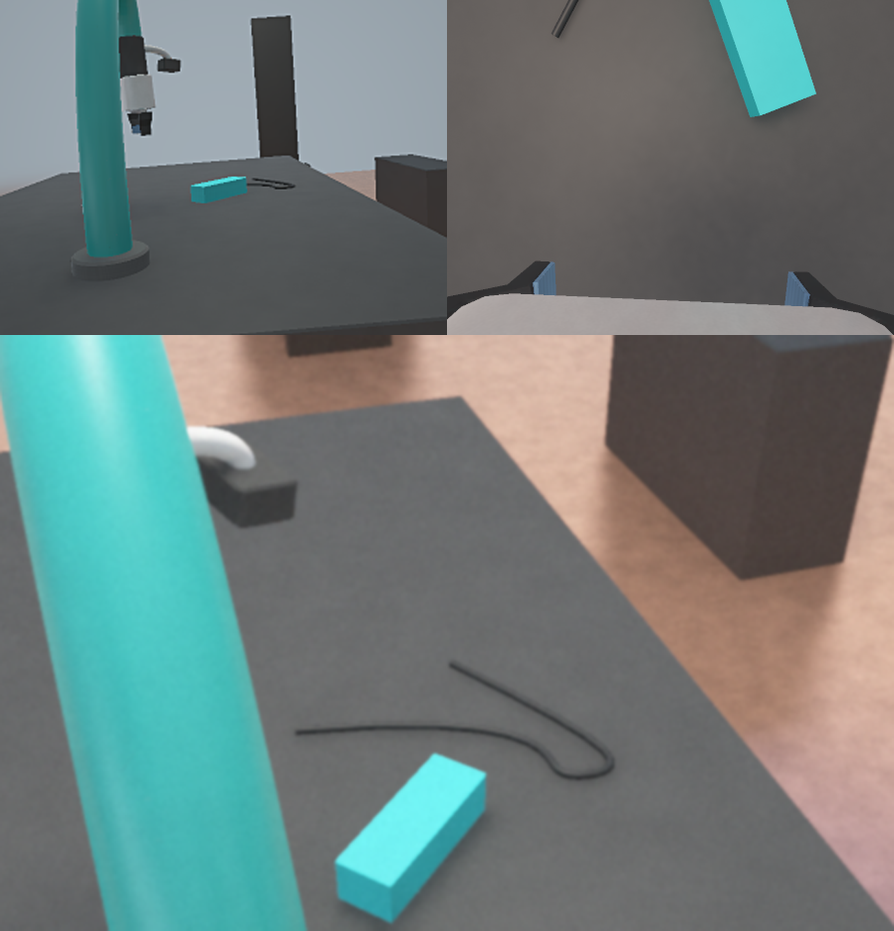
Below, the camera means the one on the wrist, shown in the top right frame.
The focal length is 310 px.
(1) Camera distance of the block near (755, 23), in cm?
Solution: About 21.9cm
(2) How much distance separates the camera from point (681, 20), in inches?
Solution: About 9.9in
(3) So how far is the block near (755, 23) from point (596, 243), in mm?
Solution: About 218mm
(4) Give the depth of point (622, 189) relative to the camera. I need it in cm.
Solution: About 27.0cm
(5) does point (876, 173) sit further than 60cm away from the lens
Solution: Nope
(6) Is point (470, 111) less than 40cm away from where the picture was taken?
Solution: Yep
